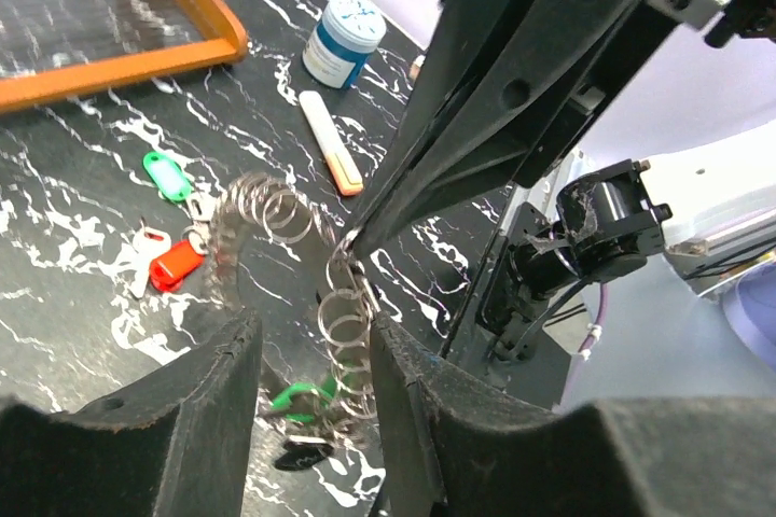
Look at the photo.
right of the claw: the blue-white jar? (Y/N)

Y.

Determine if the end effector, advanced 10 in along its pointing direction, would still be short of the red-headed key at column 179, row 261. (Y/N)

N.

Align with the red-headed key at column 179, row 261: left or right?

It's left for the red-headed key at column 179, row 261.

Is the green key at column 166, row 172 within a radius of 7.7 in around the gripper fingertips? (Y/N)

N.

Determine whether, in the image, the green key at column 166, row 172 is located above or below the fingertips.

The green key at column 166, row 172 appears above the fingertips in the image.

